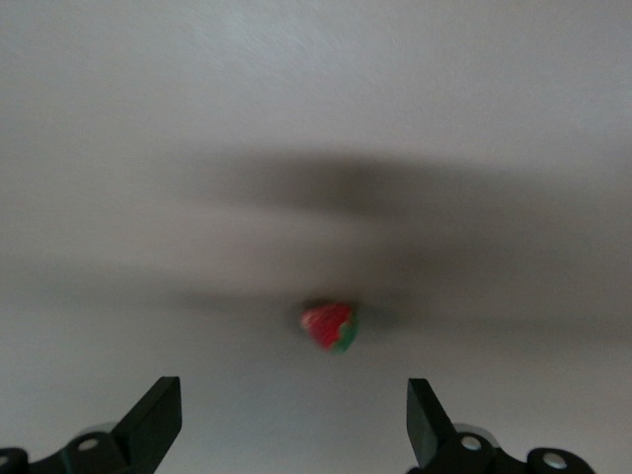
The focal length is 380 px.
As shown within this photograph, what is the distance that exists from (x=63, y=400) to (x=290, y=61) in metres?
0.291

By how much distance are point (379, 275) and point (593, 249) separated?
0.137m

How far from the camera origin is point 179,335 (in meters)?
0.266

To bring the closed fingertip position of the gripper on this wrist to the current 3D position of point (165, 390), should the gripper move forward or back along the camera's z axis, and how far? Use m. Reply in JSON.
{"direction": "back", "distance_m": 0.029}

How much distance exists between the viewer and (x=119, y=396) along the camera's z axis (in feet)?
0.933

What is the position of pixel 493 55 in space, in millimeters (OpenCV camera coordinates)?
(94, -100, 204)

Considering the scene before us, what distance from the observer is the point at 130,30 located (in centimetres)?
20.1

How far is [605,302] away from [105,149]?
0.333 m

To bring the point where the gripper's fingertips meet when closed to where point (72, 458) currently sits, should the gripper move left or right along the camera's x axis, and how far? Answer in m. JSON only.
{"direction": "left", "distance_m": 0.053}

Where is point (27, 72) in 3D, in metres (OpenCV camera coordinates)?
(-0.160, -0.093, 0.209)

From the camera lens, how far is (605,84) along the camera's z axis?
20.9 centimetres

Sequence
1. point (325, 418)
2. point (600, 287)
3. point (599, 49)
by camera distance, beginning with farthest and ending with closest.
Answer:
point (325, 418)
point (600, 287)
point (599, 49)

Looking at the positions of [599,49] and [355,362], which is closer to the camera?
[599,49]

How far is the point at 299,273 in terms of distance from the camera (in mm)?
249

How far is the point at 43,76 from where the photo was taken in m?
0.209

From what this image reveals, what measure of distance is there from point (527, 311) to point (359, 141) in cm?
16.2

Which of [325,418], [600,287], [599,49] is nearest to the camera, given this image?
[599,49]

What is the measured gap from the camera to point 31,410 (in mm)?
289

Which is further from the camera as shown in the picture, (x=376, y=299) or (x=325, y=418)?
(x=325, y=418)

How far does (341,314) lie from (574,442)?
0.224 meters

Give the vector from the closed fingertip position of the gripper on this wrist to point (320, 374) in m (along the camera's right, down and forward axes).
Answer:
(0.011, 0.034, 0.112)

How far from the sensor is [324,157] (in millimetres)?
224

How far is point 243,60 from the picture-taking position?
0.206m

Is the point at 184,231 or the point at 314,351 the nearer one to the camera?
the point at 184,231

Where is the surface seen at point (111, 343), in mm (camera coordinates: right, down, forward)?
(-147, 72, 268)

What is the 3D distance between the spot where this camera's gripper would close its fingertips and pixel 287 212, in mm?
107

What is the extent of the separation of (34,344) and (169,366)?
9.6cm
